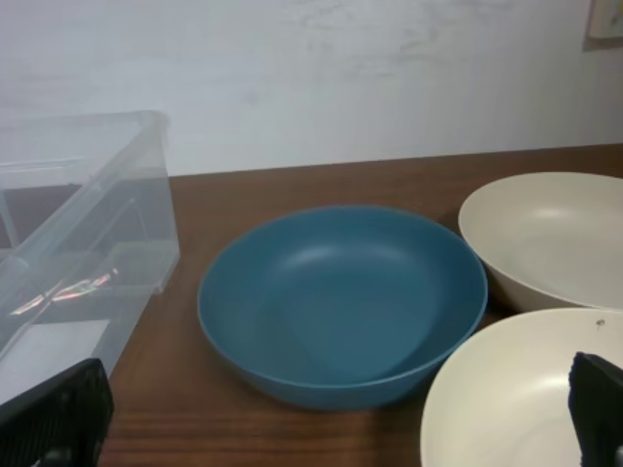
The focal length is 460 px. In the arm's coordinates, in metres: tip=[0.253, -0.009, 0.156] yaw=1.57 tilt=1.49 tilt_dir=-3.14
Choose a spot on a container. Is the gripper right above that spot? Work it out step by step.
Container: at (30, 246)
Where the gripper would land: below the picture
Gap right in the picture ≈ -0.157 m
Gap up in the picture ≈ 0.130 m
Picture right, in the arm's axes = (cos(yaw), sin(yaw)) = (cos(1.57), sin(1.57)) = (0.001, 1.000)
Picture up, in the arm's axes = (-sin(yaw), cos(yaw)) = (-1.000, 0.001)
Move = gap right × picture right + gap up × picture up = -0.157 × (0.001, 1.000) + 0.130 × (-1.000, 0.001) = (-0.130, -0.157) m
New position = tip + move = (0.253, -0.009) + (-0.130, -0.157) = (0.123, -0.166) m
Distance to move = √((-0.130)² + (-0.157)²) = 0.204 m
Lined up (within 0.02 m)? 0.204 ≥ 0.02, so no
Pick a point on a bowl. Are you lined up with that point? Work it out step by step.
Bowl: at (343, 292)
Where the gripper would land: below the picture
Gap right in the picture ≈ 0.001 m
Gap up in the picture ≈ 0.229 m
Picture right, in the arm's axes = (cos(yaw), sin(yaw)) = (cos(1.57), sin(1.57)) = (0.001, 1.000)
Picture up, in the arm's axes = (-sin(yaw), cos(yaw)) = (-1.000, 0.001)
Move = gap right × picture right + gap up × picture up = 0.001 × (0.001, 1.000) + 0.229 × (-1.000, 0.001) = (-0.229, 0.001) m
New position = tip + move = (0.253, -0.009) + (-0.229, 0.001) = (0.024, -0.008) m
Distance to move = √((-0.229)² + 0.001²) = 0.229 m
Lined up (within 0.02 m)? 0.229 ≥ 0.02, so no
